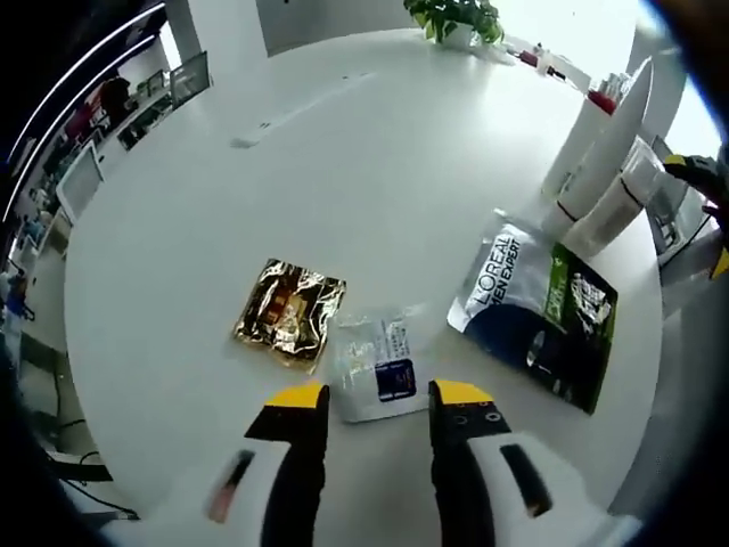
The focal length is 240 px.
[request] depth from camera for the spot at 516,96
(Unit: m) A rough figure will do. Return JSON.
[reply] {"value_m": 0.32}
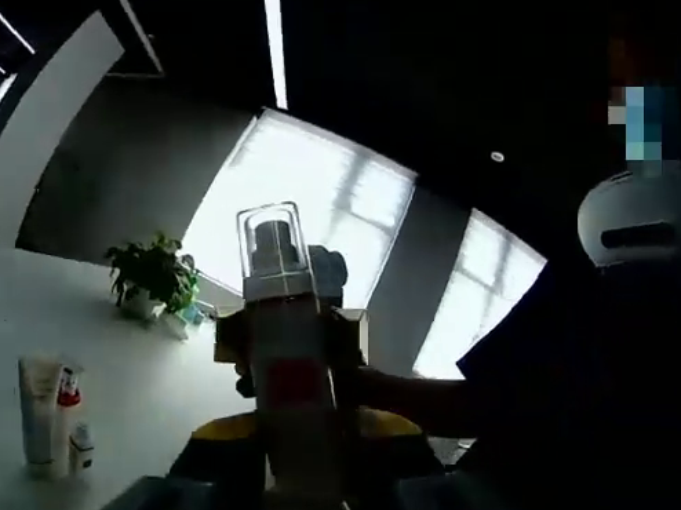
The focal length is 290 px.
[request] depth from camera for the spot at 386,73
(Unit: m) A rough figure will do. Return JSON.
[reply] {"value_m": 2.11}
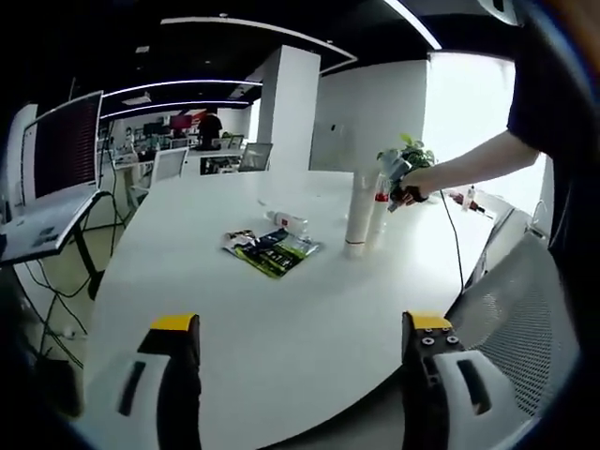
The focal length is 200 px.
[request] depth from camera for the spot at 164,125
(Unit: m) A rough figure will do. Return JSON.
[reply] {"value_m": 3.53}
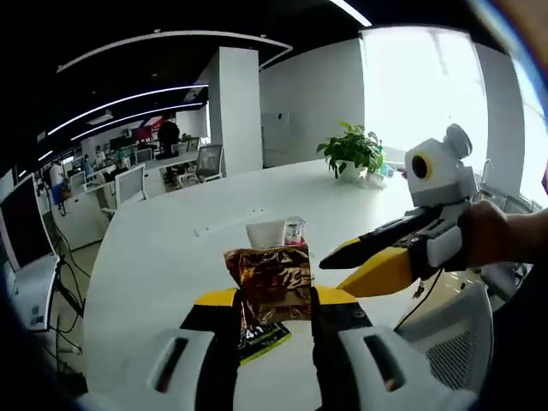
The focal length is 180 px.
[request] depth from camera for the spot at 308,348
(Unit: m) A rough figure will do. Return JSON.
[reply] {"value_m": 0.23}
